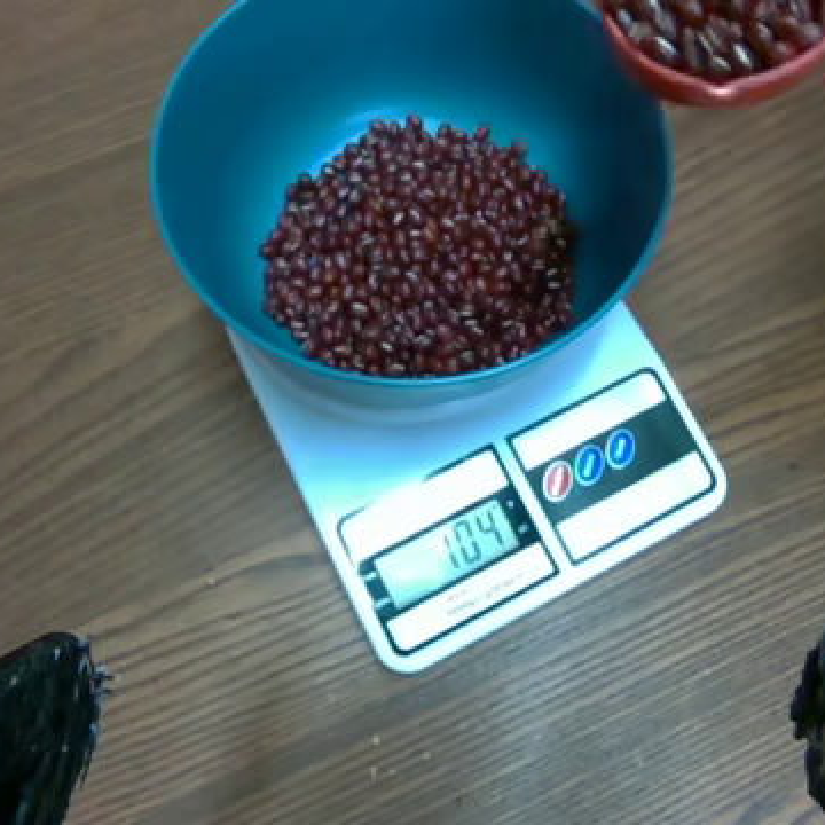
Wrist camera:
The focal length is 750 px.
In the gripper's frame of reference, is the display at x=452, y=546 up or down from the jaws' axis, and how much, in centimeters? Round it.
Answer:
It's 10 cm down.
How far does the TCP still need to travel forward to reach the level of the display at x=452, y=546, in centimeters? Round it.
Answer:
Roughly 16 cm ahead of the tips.
